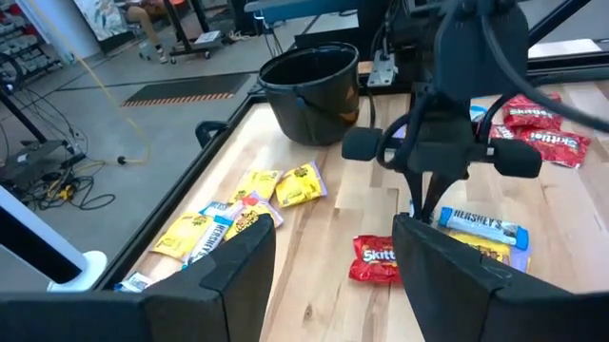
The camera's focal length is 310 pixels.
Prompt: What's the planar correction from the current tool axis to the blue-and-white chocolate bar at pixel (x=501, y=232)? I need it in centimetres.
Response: 20.9 cm right / 12.5 cm down

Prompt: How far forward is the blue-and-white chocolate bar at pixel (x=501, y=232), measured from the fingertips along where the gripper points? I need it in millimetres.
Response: About 207 mm

